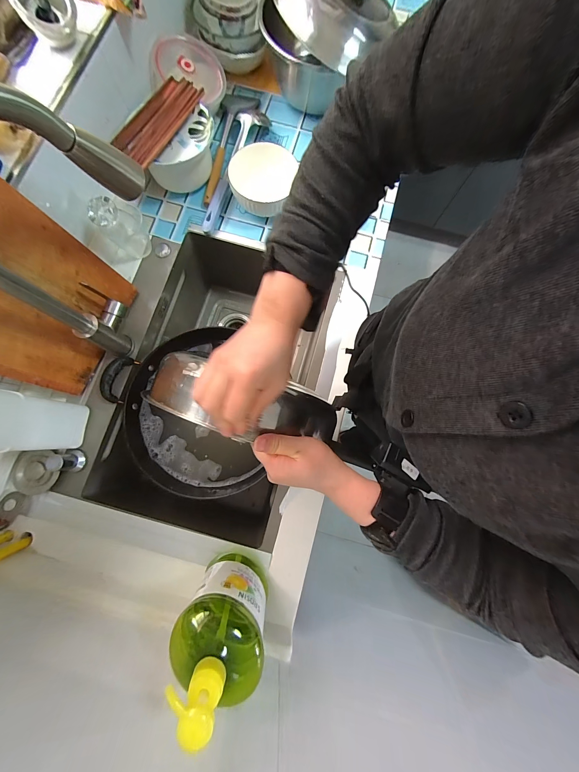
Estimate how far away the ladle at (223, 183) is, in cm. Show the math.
Edges: (263, 112), (202, 230)
True span ≈ 30.9 cm
Apparent span = √((263 − 202)² + (230 − 112)²) = 133 px
Focal length ≈ 280 px
Distance = focal length × true span ÷ apparent span = 280 × 30.9 ÷ 133 = 65.1 cm
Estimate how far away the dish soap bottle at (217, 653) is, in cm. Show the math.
Edges: (221, 554), (207, 744)
True span ≈ 26.1 cm
Apparent span = √((221 − 207)² + (744 − 554)²) = 191 px
Distance = focal length × true span ÷ apparent span = 280 × 26.1 ÷ 191 = 38.3 cm
